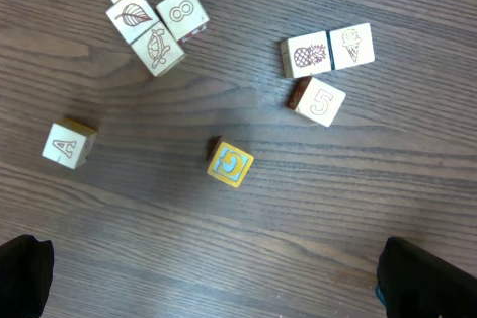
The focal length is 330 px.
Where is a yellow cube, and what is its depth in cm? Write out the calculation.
Pixel: (232, 160)
Opposite edges: (211, 154), (246, 173)
Size in the image = √((246 − 211)² + (173 − 154)²) = 40 px
Real size ≈ 3.2 cm
Distance from the camera = focal length × real size ÷ size in the image = 330 × 3.2 ÷ 40 = 26.4 cm
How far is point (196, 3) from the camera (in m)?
0.245
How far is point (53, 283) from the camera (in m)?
0.322
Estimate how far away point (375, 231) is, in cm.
30.4
